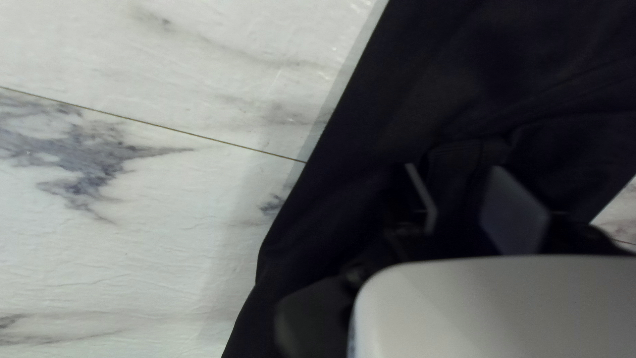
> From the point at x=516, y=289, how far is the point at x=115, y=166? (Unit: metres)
0.152 metres
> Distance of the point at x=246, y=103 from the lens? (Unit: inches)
5.9 inches
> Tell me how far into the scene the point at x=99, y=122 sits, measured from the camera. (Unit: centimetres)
14.0 centimetres
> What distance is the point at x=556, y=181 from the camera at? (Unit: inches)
8.2 inches
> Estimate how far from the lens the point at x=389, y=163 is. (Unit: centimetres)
17.6 centimetres
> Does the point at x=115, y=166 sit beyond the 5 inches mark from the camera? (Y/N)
Y
